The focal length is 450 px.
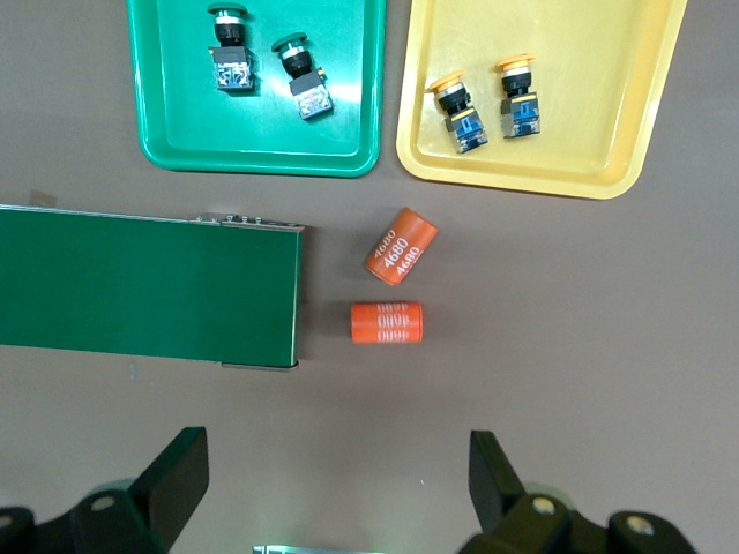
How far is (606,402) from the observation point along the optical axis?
579 mm

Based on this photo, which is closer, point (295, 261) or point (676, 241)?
point (295, 261)

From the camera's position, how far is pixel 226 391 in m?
0.572

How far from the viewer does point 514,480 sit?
116 millimetres

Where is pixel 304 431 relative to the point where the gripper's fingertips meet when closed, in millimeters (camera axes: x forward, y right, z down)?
(425, -79, 141)

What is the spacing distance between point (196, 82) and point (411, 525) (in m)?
0.633

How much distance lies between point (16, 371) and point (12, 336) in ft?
0.407

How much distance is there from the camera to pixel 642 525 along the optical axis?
0.309 feet

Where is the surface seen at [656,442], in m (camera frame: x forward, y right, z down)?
(0.597, 0.383, 0.221)

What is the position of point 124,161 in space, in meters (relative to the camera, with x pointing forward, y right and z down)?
(0.494, -0.277, -0.132)

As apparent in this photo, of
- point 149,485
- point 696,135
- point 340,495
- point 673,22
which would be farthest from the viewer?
point 340,495

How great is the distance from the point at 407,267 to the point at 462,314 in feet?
0.338

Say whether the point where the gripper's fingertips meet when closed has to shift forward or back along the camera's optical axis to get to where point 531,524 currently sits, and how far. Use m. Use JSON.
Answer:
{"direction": "back", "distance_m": 0.066}

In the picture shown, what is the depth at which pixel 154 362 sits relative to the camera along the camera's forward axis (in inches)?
22.09

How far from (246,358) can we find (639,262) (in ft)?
1.534

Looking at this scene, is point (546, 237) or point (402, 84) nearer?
point (402, 84)

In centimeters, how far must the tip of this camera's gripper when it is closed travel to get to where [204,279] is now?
34.1

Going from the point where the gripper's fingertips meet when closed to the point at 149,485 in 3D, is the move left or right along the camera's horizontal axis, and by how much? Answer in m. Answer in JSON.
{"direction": "left", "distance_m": 0.047}

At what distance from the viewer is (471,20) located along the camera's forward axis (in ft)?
1.502

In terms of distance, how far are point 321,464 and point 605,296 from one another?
426 mm

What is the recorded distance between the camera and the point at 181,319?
0.470 metres

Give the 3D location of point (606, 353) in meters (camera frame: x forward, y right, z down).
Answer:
(0.560, 0.295, 0.095)

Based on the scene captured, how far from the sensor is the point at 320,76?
44.9cm

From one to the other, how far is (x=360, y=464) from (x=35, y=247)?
0.459 m

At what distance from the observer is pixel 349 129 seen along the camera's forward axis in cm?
48.8

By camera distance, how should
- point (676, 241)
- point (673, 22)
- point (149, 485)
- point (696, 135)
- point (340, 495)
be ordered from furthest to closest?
point (340, 495) > point (676, 241) > point (696, 135) > point (673, 22) > point (149, 485)
